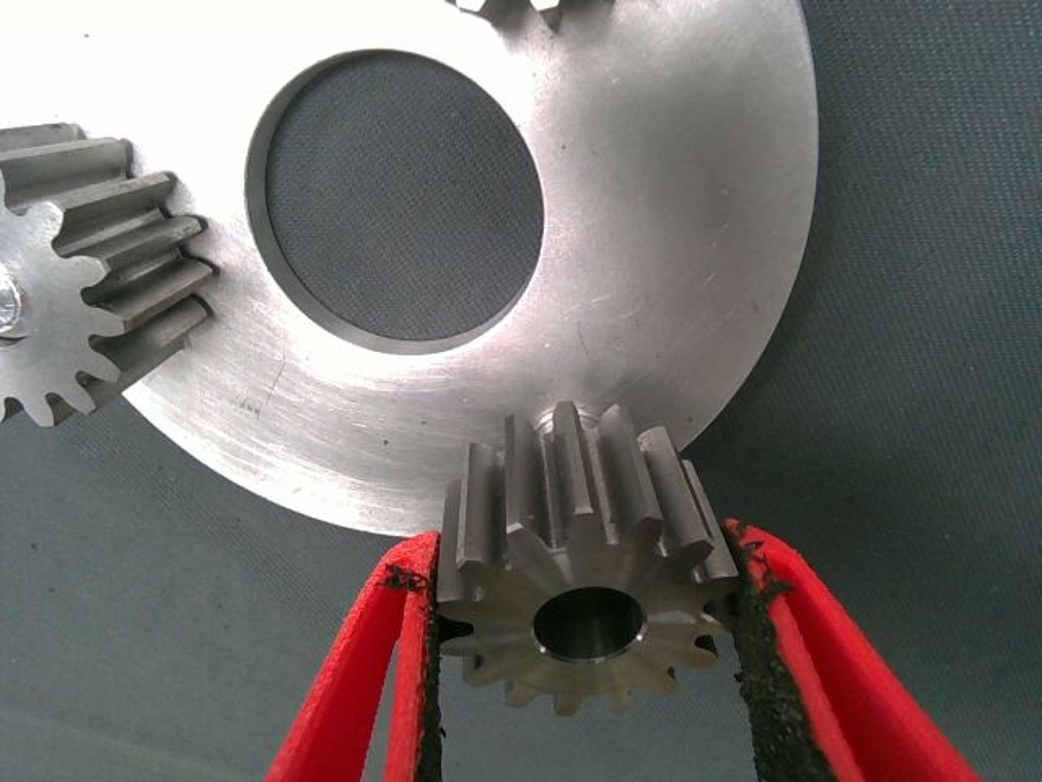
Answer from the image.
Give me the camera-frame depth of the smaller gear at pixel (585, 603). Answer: That's 0.091 m.
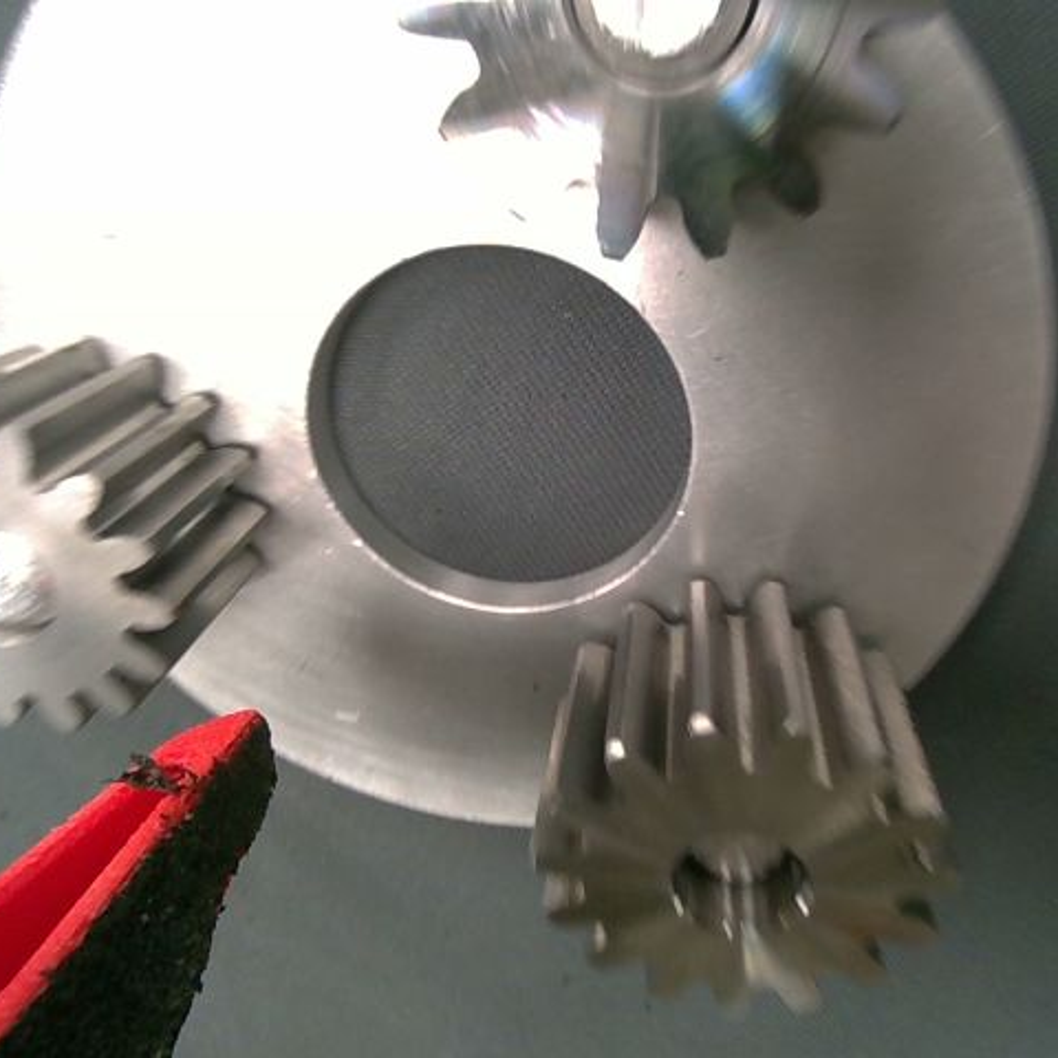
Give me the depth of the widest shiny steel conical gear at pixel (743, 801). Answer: That's 0.095 m.
